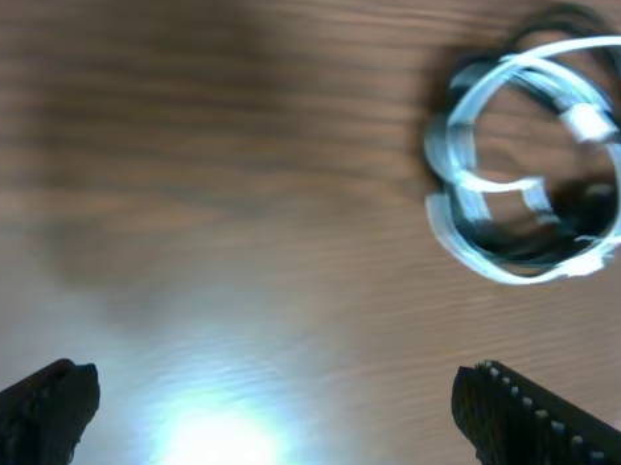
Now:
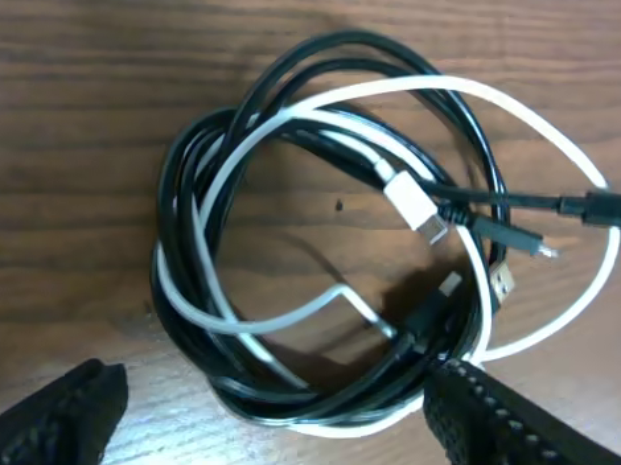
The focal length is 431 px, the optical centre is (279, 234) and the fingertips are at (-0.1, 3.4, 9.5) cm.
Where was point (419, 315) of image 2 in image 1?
[578, 206]
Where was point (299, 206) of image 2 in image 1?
[501, 125]
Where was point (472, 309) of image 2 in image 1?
[617, 204]
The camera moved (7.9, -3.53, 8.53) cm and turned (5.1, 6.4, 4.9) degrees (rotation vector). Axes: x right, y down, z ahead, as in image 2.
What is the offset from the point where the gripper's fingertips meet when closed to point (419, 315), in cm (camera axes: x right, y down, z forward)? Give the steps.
Same point in image 1: (578, 206)
Lens distortion: small
With the camera's turn undone = (578, 206) rotated by (-5.1, -6.4, -4.9) degrees = (509, 223)
Disparity in y = 223 - 315 = -92 px
Pixels from centre = 223 - 234 = -11 px
Depth = (focal length × move down - pixels from centre × move ahead) / disparity = (431 × (-3.53) - (-11) × 8.53) / (-92) = (-1521.43 - (-93.83)) / (-92) = -1427.6 / (-92) = 15.5 cm
Right of the camera = (x - centre x) × depth / focal length = (419 - 279) × 15.5 / 431 = 5.0 cm
Down from the camera = (y - centre y) × depth / focal length = (315 - 234) × 15.5 / 431 = 2.9 cm
Offset = (right, down, depth) - fingertips = (5.0, 2.9, 15.5) - (-0.1, 3.4, 9.5) = (5.1, -0.5, 6.0) cm
Would the fingertips close on that exact spot? no
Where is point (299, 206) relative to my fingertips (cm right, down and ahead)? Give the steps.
Same point in image 1: (501, 125)
Lens distortion: small
With the camera's turn undone = (501, 125) rotated by (-5.1, -6.4, -4.9) degrees = (432, 154)
Disparity in x = 432 - 299 = 133 px
Pixels from centre = 432 - 279 = 153 px
Depth = (focal length × move right - pixels from centre × move ahead) / disparity = (431 × 7.9 - 153 × 8.53) / 133 = (3404.9 - 1305.09) / 133 = 2099.81 / 133 = 15.8 cm
Right of the camera = (x - centre x) × depth / focal length = (299 - 279) × 15.8 / 431 = 0.7 cm
Down from the camera = (y - centre y) × depth / focal length = (206 - 234) × 15.8 / 431 = -1.0 cm
Offset = (right, down, depth) - fingertips = (0.7, -1.0, 15.8) - (-0.1, 3.4, 9.5) = (0.8, -4.4, 6.3) cm
Would the fingertips close on that exact spot? no
